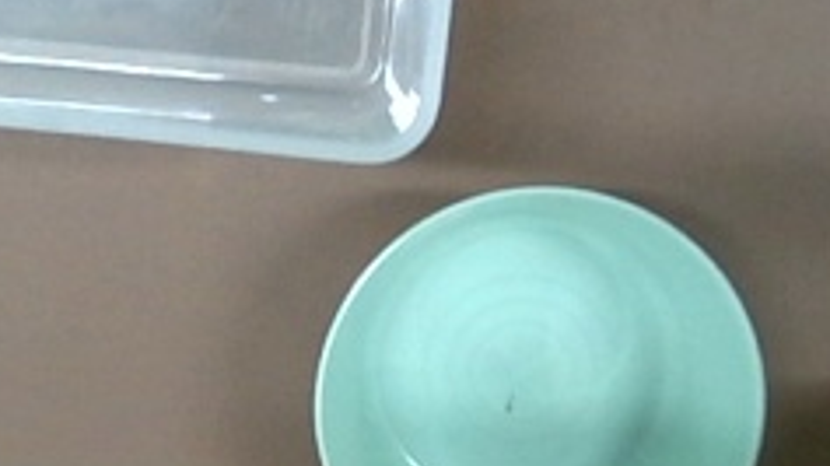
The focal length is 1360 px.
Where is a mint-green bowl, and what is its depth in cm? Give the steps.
Position in the image: (541, 366)
Edges: (316, 402), (761, 402)
Apparent size = 761 − 316 = 445 px
Actual size ≈ 12.2 cm
Depth = focal length × actual size ÷ apparent size = 1360 × 12.2 ÷ 445 = 37.3 cm
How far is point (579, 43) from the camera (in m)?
0.389
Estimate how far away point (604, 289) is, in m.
0.400
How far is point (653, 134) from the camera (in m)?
0.394
